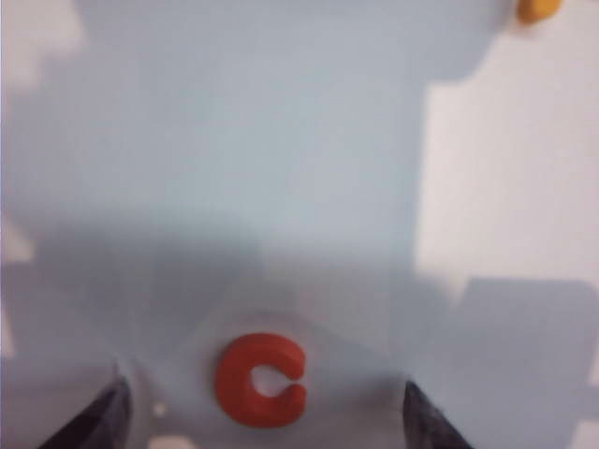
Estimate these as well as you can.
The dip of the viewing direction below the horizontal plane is 72°.
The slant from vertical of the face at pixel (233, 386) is 78°.
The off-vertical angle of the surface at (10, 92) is 90°.
